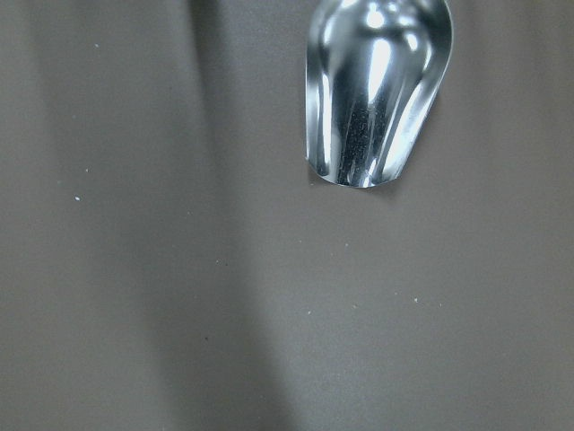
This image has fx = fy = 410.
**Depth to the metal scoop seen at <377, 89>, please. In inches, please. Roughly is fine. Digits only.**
12

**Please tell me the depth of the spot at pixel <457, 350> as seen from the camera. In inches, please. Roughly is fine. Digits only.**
13

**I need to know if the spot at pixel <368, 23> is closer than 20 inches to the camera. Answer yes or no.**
yes

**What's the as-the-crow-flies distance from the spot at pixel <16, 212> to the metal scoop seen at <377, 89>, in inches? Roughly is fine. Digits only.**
11

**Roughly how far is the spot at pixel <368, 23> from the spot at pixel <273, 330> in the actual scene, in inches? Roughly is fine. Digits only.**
9

